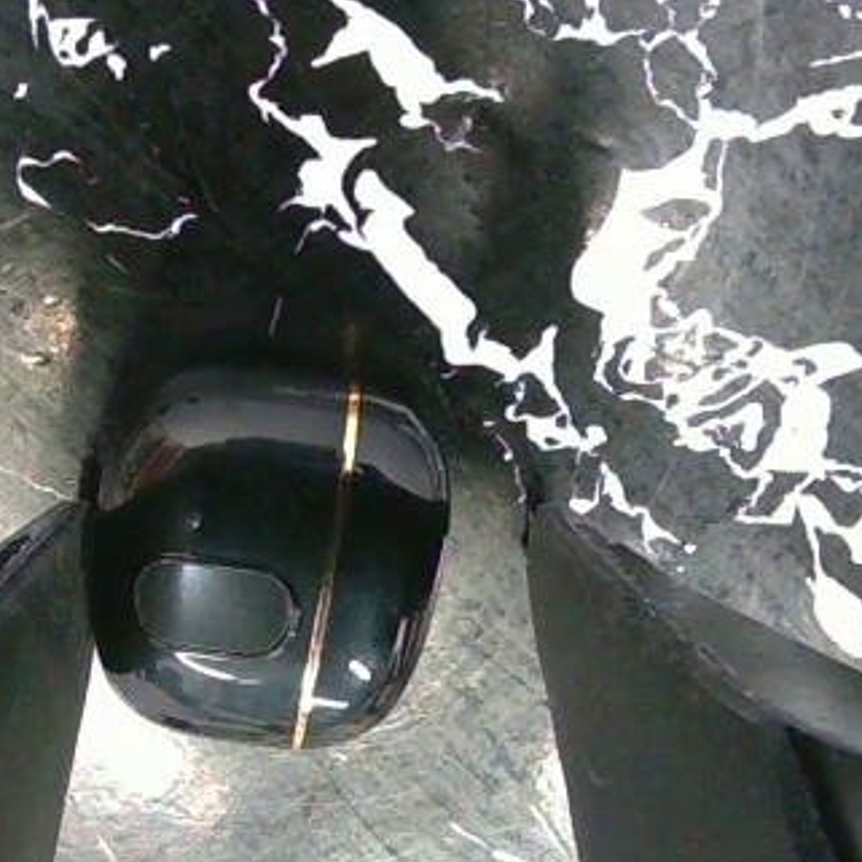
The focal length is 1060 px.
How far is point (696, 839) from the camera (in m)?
0.084
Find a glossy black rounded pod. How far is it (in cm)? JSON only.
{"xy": [267, 530], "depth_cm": 13.0}
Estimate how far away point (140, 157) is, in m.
0.131
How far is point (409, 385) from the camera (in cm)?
14.3
